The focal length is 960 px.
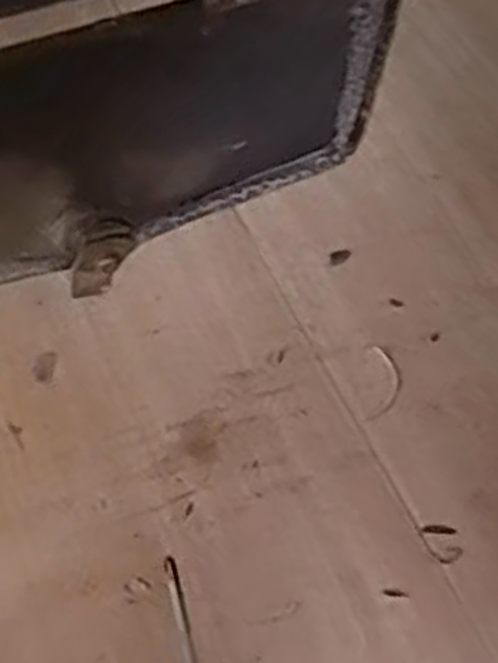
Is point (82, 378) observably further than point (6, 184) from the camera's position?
Yes

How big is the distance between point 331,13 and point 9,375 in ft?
1.37

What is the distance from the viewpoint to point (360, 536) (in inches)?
23.38

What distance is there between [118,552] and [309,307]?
8.56 inches

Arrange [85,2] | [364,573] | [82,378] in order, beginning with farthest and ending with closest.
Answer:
[82,378] > [364,573] > [85,2]

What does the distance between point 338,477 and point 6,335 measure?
257mm

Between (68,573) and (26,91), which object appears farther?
(68,573)

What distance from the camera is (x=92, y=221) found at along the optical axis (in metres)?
0.35

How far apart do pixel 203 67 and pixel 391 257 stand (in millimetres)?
400

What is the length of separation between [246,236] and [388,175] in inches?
4.70

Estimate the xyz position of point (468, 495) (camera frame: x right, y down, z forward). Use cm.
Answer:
(13.9, 10.4, 60.3)

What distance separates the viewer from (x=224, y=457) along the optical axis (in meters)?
0.63

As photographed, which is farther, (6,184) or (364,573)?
(364,573)

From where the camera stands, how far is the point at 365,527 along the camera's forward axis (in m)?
0.60

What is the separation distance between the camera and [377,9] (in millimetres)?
343

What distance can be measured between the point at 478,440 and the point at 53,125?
15.53 inches

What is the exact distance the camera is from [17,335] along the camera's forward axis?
0.69 m

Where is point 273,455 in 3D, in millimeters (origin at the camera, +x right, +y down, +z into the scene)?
(16, 82, 629)

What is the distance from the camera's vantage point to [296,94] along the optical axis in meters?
0.36

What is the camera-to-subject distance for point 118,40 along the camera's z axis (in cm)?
30.3

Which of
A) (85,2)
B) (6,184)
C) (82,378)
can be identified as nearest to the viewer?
(85,2)

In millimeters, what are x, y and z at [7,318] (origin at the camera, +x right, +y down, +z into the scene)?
(-172, -9, 694)

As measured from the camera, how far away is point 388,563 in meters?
0.58
